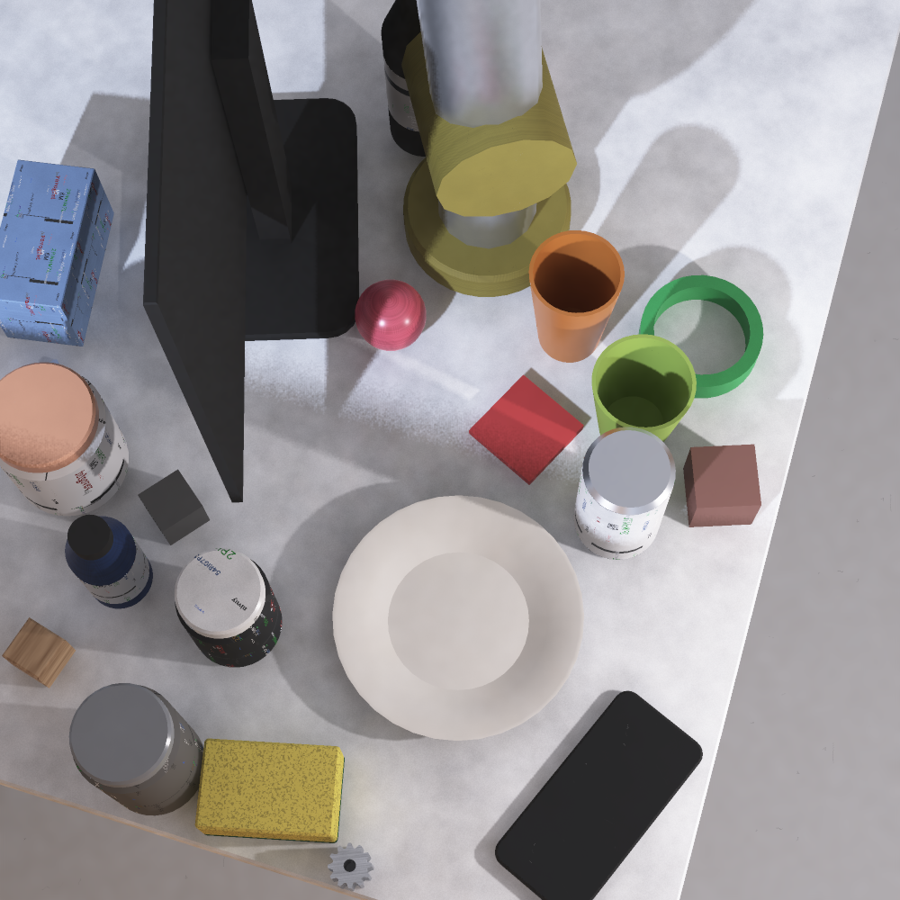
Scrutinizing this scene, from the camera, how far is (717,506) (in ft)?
4.057

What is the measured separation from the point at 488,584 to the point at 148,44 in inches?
22.31

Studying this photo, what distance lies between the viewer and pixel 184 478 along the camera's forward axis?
4.273 ft

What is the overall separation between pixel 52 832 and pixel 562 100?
1.201 meters

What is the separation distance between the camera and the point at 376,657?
1241mm

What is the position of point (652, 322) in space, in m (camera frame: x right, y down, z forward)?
(0.161, -0.101, 1.315)

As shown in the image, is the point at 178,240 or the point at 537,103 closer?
the point at 178,240

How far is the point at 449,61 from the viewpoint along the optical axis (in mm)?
1084

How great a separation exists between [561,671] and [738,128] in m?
0.497

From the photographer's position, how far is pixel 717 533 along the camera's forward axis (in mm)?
1280

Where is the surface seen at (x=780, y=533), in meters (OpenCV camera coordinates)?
(0.443, 0.111, 2.218)

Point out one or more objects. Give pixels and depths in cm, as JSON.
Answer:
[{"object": "block", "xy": [722, 485], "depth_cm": 124.2}, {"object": "box", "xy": [51, 251], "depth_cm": 128.7}]

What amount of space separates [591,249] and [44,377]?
0.419 metres

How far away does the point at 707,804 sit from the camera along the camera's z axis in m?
2.098

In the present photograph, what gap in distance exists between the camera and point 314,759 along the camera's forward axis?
1185 mm

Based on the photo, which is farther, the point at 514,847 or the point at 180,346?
the point at 514,847

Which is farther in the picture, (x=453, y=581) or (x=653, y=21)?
(x=653, y=21)

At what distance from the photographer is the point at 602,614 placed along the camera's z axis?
4.133 feet
